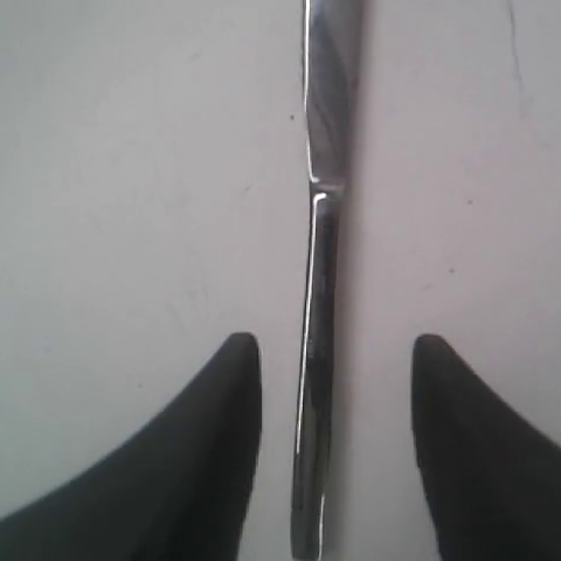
<question>Determine how far the end effector tips are from the knife.</question>
<answer>around 12.4cm</answer>
